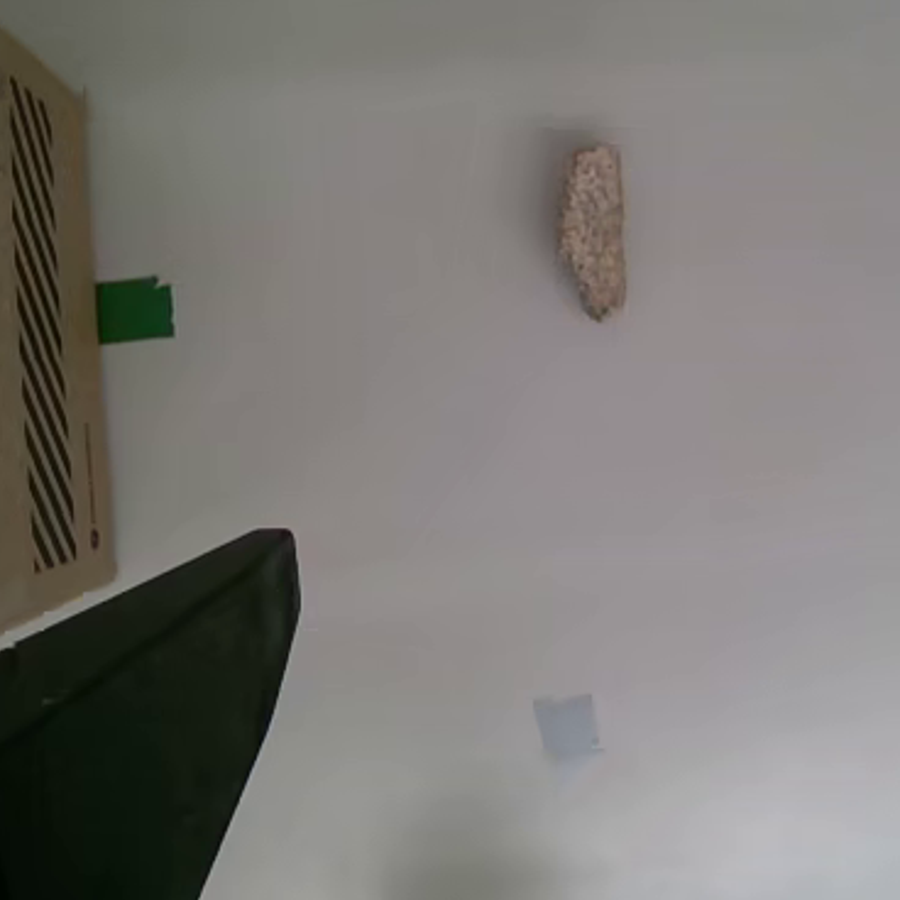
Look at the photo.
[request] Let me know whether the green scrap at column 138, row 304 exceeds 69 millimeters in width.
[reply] no
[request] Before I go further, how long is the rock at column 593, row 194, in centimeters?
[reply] 6.6
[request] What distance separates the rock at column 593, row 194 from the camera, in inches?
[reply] 14.8
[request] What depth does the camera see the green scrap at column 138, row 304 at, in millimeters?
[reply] 392
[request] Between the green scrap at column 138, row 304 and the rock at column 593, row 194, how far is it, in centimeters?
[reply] 19.1
